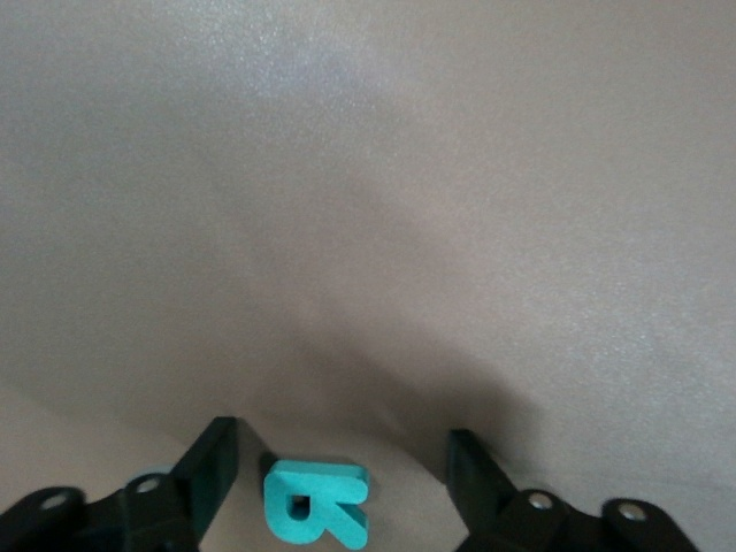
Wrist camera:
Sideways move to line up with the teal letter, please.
0.009 m to the left

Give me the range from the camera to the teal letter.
0.144 m

